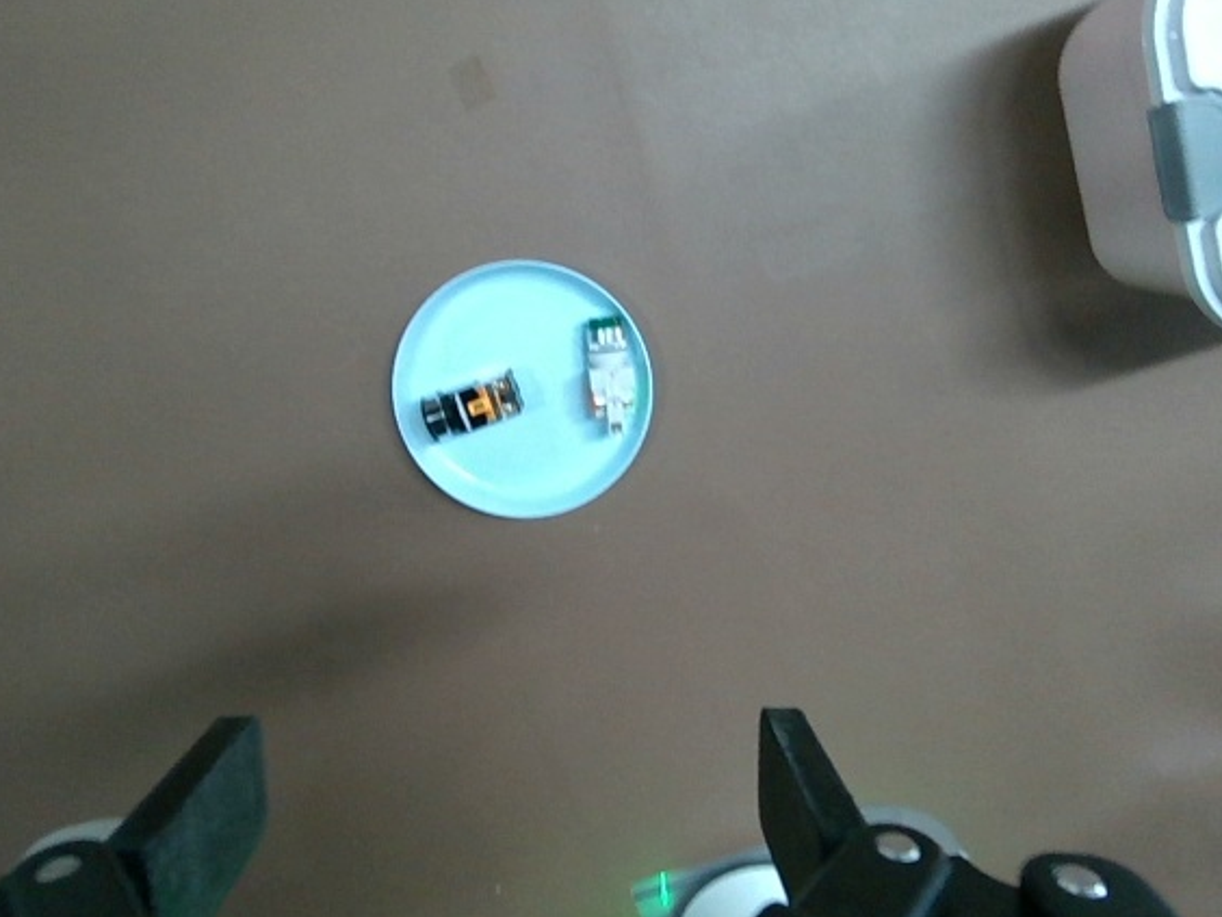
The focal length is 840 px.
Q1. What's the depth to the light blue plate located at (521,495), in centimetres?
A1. ~62.4 centimetres

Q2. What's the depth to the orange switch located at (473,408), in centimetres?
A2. ~59.7 centimetres

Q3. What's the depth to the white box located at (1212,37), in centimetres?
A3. ~42.3 centimetres

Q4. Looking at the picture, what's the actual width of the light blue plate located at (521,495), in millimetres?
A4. ~188 millimetres

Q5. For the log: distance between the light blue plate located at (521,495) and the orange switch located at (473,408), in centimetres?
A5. ~7.7 centimetres

